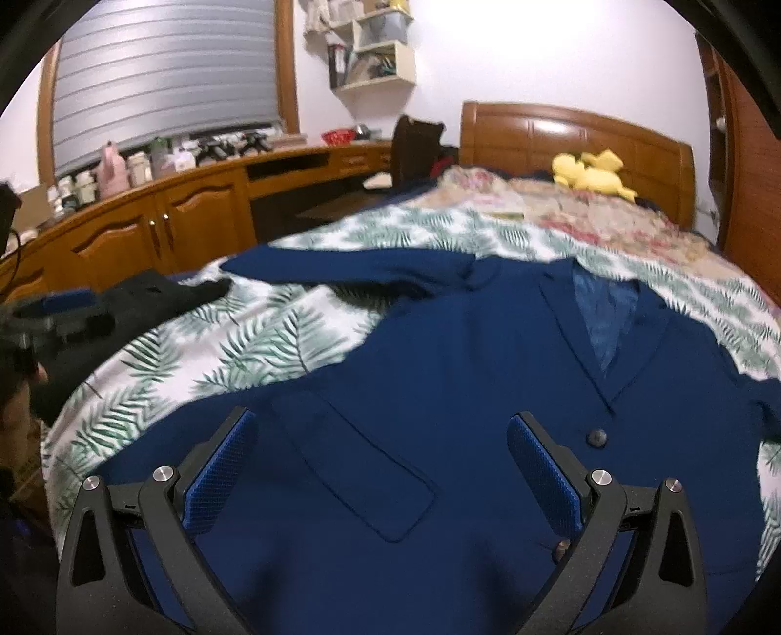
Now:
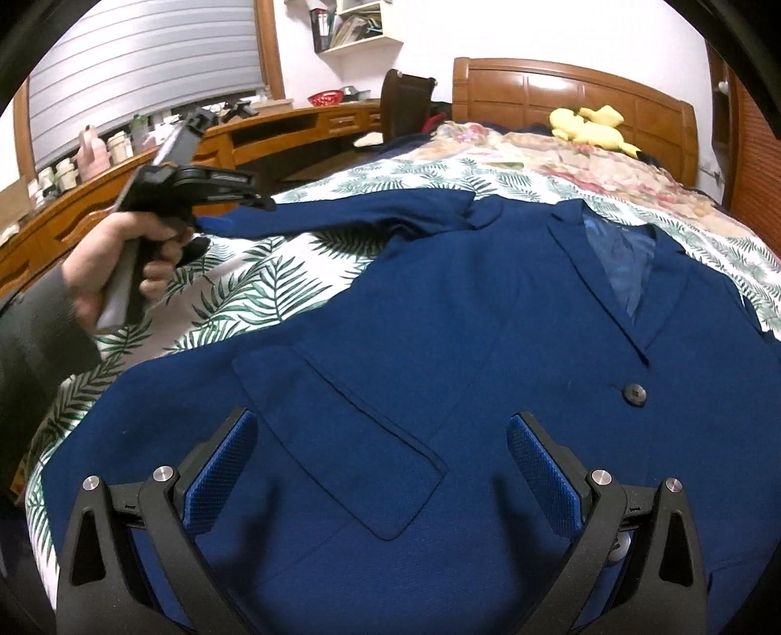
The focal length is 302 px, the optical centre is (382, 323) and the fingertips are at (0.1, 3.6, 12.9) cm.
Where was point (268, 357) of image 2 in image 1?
[300, 401]
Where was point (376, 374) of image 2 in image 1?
[387, 417]
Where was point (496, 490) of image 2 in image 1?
[481, 513]
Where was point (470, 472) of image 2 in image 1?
[460, 495]
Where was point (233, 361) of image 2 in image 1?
[272, 403]
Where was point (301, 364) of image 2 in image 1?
[327, 408]
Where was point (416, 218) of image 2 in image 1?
[421, 279]
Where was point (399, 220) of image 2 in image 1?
[406, 282]
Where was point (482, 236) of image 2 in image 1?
[479, 297]
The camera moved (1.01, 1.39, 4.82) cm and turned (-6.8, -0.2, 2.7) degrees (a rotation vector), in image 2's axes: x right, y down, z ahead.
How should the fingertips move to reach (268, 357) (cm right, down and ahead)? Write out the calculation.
Match in image 1: (300, 401)
Lens distortion: small
Corrected for the turn = (300, 401) rotated by (6.8, 0.2, -2.7) degrees = (306, 367)
Shift in x = 306 − 268 = 38 px
Pixels from centre = 306 − 382 = -76 px
Depth = (focal length × move right − pixels from centre × move ahead) ÷ shift = (302 × 1.01 − (-76) × 4.82) ÷ 38 = (305.02 − (-366.32)) ÷ 38 = 671.34 ÷ 38 = 17.7 cm
Right of the camera ≈ -7.1 cm
Down from the camera ≈ 2.1 cm
From the fingertips = (right, down, depth) − fingertips = (-7.1, 2.1, 17.7) − (0.1, 3.6, 12.9) = (-7.2, -1.5, 4.8) cm
Is that point where the fingertips would close? no
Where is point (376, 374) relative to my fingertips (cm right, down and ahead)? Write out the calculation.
Match in image 1: (387, 417)
Lens distortion: small
Corrected for the turn = (387, 417) rotated by (6.8, 0.2, -2.7) degrees = (391, 379)
Shift in x = 391 − 376 = 15 px
Pixels from centre = 391 − 382 = 9 px
Depth = (focal length × move right − pixels from centre × move ahead) ÷ shift = (302 × 1.01 − 9 × 4.82) ÷ 15 = (305.02 − 43.38) ÷ 15 = 261.64 ÷ 15 = 17.4 cm
Right of the camera = (x − centre x) × depth ÷ focal length = (376 − 382) × 17.4 ÷ 302 = -0.3 cm
Down from the camera = (y − centre y) × depth ÷ focal length = (374 − 323) × 17.4 ÷ 302 = 2.9 cm
From the fingertips = (right, down, depth) − fingertips = (-0.3, 2.9, 17.4) − (0.1, 3.6, 12.9) = (-0.4, -0.7, 4.5) cm
Is that point where the fingertips would close? no
